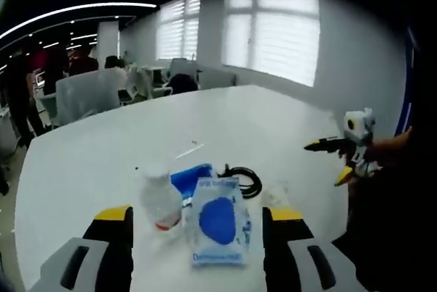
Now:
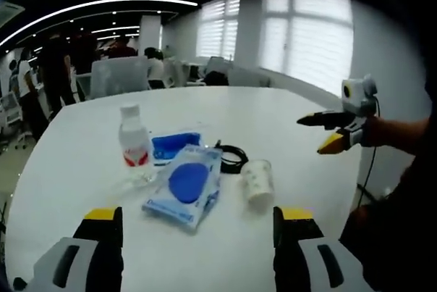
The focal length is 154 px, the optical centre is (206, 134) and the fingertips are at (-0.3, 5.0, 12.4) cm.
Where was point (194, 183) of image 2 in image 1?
[226, 220]
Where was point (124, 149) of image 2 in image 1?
[157, 218]
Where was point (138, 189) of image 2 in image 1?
[170, 243]
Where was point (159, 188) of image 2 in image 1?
[195, 237]
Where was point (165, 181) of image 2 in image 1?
[197, 227]
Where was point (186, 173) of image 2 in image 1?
[213, 212]
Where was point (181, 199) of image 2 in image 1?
[220, 241]
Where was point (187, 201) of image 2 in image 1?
[227, 240]
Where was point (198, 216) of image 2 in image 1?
[245, 252]
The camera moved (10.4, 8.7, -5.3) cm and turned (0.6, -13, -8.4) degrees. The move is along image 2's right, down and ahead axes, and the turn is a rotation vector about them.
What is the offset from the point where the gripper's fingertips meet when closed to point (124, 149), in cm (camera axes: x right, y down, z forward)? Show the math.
Same point in image 1: (157, 218)
Lens distortion: too large to triangulate
Estimated depth ≈ 25.3 cm
Right of the camera ≈ -14.9 cm
Down from the camera ≈ 2.7 cm
Offset = (right, down, depth) - fingertips = (-14.9, 2.7, 25.3) - (-0.3, 5.0, 12.4) = (-14.6, -2.3, 12.9) cm
Would the fingertips close on that exact spot? no
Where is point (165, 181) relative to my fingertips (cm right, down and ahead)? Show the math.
Same point in image 1: (197, 227)
Lens distortion: significant, but it mostly cancels in the depth
Without the rotation = (197, 227) rotated by (-0.6, 13, 8.4) degrees = (218, 230)
Shift in x = 218 - 165 = 53 px
Pixels from centre = 218 - 206 = 12 px
Depth = (focal length · move right - pixels from centre · move ahead) / shift = (154 · 10.4 - 12 · (-5.3)) / 53 = (1601.6 - (-63.6)) / 53 = 1665.2 / 53 = 31.4 cm
Right of the camera ≈ -8.8 cm
Down from the camera ≈ 10.0 cm
Offset = (right, down, depth) - fingertips = (-8.8, 10.0, 31.4) - (-0.3, 5.0, 12.4) = (-8.5, 5.0, 19.0) cm
Would the fingertips close on that exact spot? no
